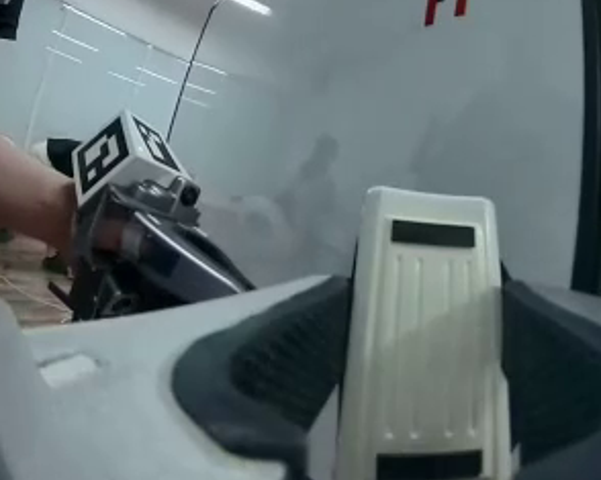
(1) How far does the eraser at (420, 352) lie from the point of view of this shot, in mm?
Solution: It's 96 millimetres away.
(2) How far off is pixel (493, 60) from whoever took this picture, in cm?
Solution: Pixel (493, 60) sits about 17.5 centimetres away.
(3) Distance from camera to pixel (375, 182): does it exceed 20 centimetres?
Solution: yes
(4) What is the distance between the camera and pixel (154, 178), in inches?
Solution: About 11.5 inches from the camera.
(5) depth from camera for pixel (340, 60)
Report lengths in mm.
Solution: Roughly 333 millimetres.
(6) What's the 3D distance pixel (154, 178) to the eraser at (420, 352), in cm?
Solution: About 27.1 centimetres.
